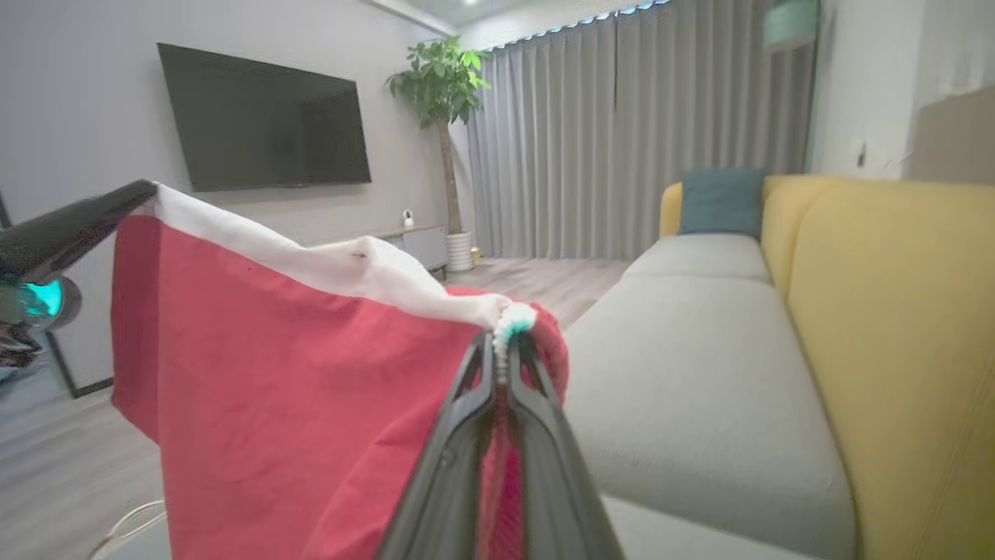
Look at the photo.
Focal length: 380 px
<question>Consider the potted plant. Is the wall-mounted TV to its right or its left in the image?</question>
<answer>left</answer>
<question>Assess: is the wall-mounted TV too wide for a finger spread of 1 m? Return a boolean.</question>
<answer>false</answer>
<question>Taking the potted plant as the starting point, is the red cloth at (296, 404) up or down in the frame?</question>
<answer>down</answer>
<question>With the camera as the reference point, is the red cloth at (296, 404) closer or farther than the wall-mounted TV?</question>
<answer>closer</answer>
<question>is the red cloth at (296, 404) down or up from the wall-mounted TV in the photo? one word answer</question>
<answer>down</answer>
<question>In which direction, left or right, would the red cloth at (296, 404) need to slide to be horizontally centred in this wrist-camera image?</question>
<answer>right</answer>
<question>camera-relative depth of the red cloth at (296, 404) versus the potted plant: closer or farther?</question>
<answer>closer</answer>
